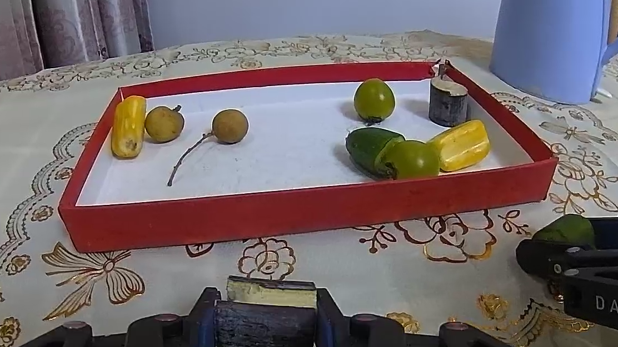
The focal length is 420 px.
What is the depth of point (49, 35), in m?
0.770
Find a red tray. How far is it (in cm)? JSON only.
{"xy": [212, 218], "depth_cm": 22.0}
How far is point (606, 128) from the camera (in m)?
0.344
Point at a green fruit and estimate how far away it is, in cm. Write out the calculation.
Location: (375, 100)
Edges: (363, 81), (383, 119)
Apparent span = sqrt((383 - 363)**2 + (119 - 81)**2) = 43 px
Actual span ~ 3.6 cm
Distance = focal length * actual span / apparent span = 420 * 3.6 / 43 = 35.2 cm
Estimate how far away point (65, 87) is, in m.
0.461
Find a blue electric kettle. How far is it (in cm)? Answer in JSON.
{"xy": [551, 50], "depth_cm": 37.8}
